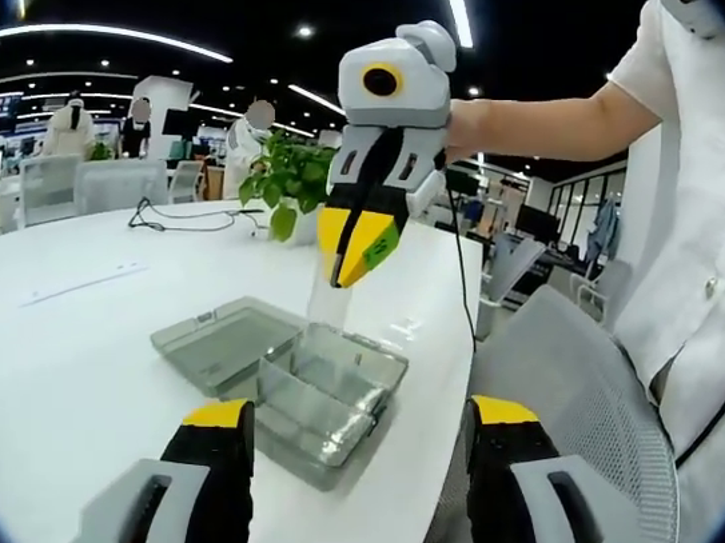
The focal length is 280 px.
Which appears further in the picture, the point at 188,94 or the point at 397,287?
the point at 188,94

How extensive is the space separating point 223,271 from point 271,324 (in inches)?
9.32

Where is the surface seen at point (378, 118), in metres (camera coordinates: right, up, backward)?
(0.012, 0.114, -0.186)

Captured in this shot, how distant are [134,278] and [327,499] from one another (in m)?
0.462

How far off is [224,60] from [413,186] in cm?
532.3

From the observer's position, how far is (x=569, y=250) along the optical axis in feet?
9.076

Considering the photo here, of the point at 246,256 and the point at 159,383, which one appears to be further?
the point at 246,256

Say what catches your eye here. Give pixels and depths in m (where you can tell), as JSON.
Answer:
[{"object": "divider", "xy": [327, 302]}, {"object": "box", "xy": [365, 364], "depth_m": 0.305}]

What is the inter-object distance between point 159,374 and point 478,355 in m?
0.432

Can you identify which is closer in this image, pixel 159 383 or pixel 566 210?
pixel 159 383

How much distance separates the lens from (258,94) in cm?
453.1

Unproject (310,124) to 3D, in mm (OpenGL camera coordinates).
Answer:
(-1094, 3141, -5358)

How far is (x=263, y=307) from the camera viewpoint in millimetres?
357

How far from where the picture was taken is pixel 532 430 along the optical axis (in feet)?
0.236

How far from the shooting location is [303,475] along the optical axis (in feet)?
0.571

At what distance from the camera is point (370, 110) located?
18.1 cm

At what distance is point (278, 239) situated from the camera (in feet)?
2.302

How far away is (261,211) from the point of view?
1075 millimetres
